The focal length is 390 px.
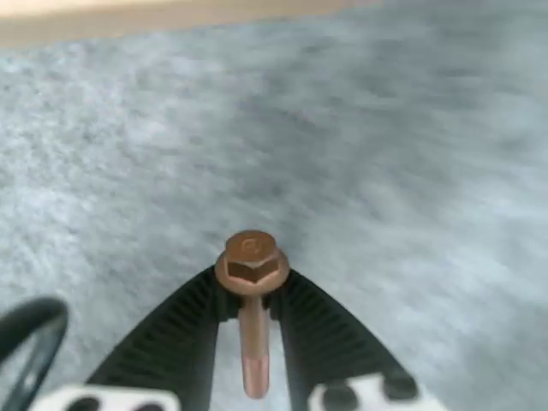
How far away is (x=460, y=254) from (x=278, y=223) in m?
0.08

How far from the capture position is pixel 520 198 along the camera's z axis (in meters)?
0.15

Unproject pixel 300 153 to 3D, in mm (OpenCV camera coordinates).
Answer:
(10, -19, 138)

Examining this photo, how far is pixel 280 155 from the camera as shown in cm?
13.7

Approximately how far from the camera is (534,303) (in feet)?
0.57

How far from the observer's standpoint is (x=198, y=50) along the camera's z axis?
0.399ft

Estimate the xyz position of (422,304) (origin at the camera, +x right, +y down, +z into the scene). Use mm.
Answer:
(65, 43, 169)

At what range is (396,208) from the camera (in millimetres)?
149

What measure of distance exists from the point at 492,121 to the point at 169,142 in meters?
0.11

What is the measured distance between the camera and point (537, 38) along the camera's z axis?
0.418 ft

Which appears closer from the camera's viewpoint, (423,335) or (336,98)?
(336,98)

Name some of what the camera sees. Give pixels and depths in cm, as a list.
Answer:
- copper bolt (250,258): 10.8 cm

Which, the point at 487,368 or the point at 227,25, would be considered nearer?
the point at 227,25

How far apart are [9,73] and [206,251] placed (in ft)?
0.28

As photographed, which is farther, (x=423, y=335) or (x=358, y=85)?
(x=423, y=335)

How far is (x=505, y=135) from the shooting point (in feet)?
0.46

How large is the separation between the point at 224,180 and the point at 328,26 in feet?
0.20

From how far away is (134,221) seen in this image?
0.467 feet
